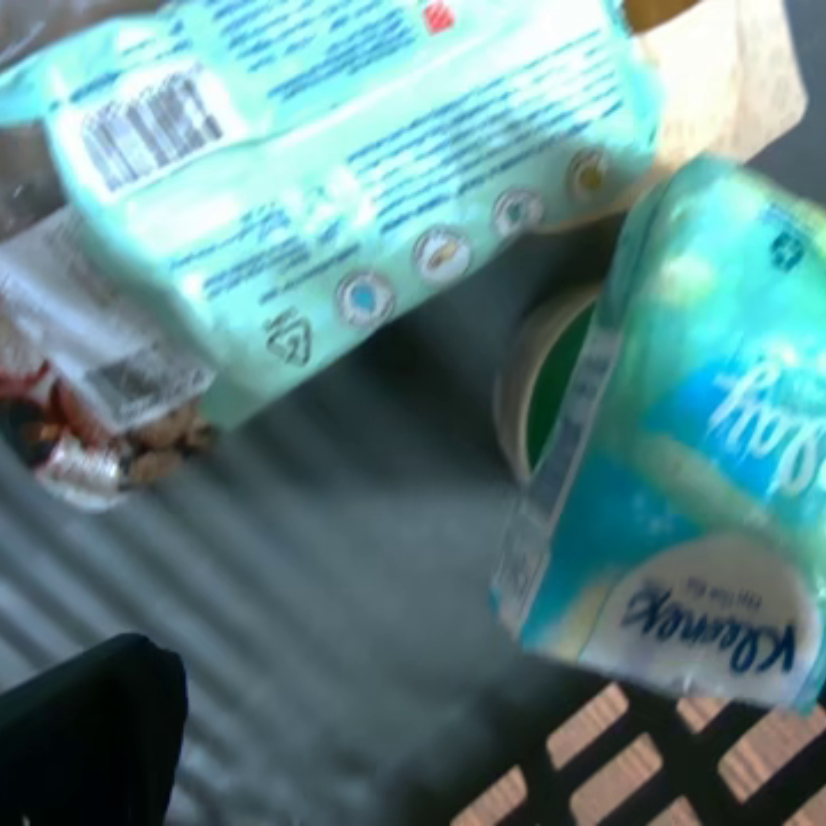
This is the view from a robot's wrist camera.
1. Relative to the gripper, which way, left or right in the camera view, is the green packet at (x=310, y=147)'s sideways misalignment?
Left.
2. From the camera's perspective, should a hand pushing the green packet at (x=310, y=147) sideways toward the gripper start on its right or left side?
Left.
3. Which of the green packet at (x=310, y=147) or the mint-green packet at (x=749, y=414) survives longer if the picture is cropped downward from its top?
The mint-green packet.
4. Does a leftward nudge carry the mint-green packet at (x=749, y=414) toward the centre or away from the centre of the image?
Toward the centre.
